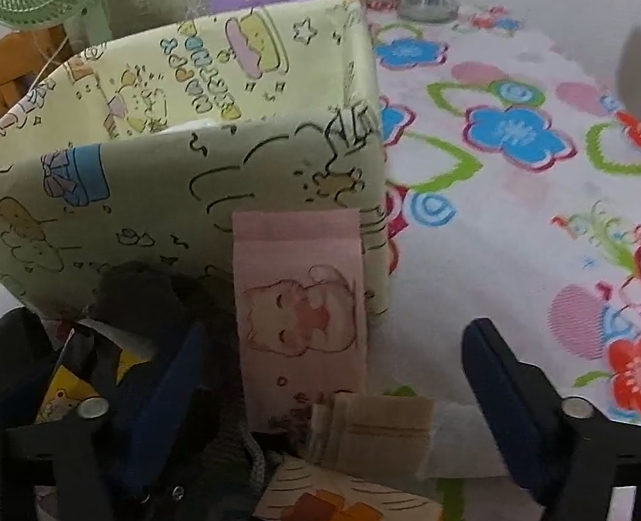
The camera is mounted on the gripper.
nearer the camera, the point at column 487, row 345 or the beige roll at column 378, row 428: The point at column 487, row 345
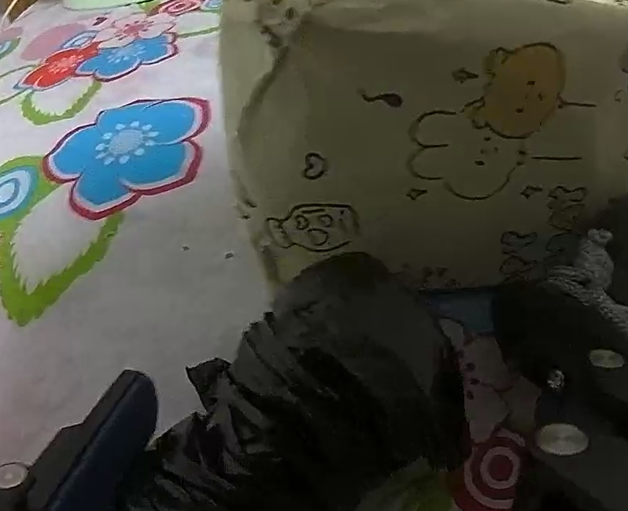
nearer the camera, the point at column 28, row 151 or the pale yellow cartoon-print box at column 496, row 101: The pale yellow cartoon-print box at column 496, row 101
